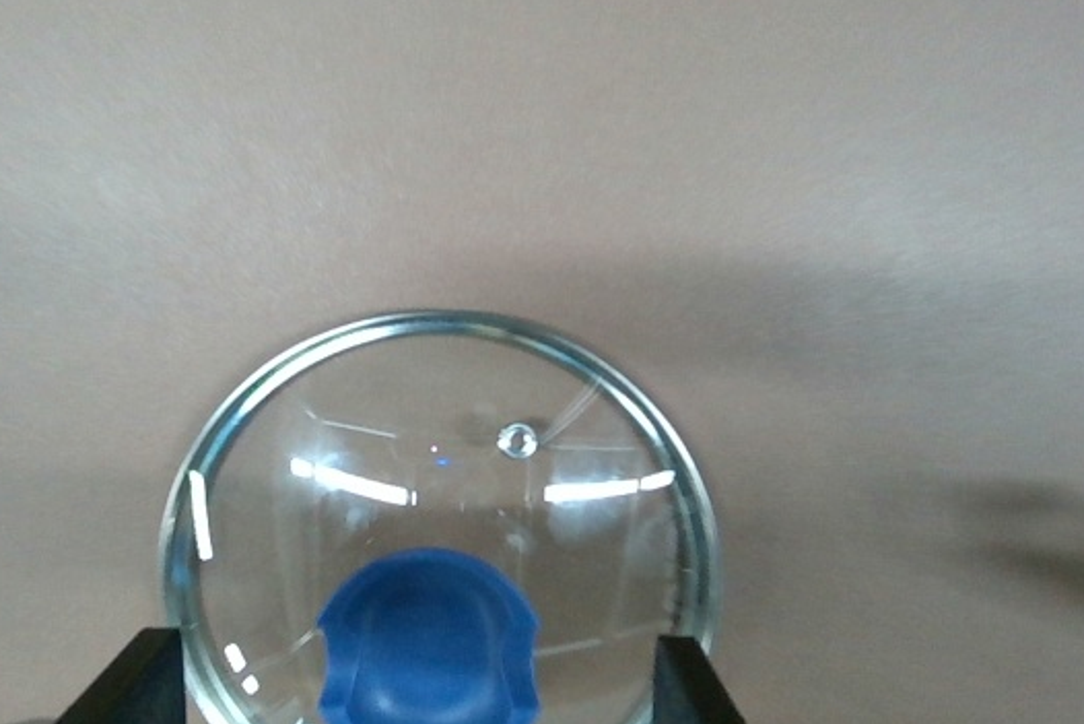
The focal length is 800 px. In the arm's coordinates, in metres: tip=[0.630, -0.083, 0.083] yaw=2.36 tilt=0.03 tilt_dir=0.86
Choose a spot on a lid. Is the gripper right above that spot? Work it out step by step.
Lid: pixel (437, 529)
Where the gripper would land: (429, 607)
Error right in the picture ≈ 0.000 m
Error up in the picture ≈ 0.004 m
Picture right, in the arm's axes = (cos(yaw), sin(yaw)) = (cos(2.36), sin(2.36)) = (-0.710, 0.704)
Picture up, in the arm's axes = (-sin(yaw), cos(yaw)) = (-0.704, -0.710)
Move = error right * picture right + error up * picture up = 0.000 * (-0.710, 0.704) + 0.004 * (-0.704, -0.710) = (-0.003, -0.003) m
Goal = tip + move = (0.630, -0.083) + (-0.003, -0.003) = (0.627, -0.086) m
Length of the move = sqrt((-0.003)^2 + (-0.003)^2) = 0.004 m
Lined up (within 0.02 m)? 0.004 < 0.02, so yes
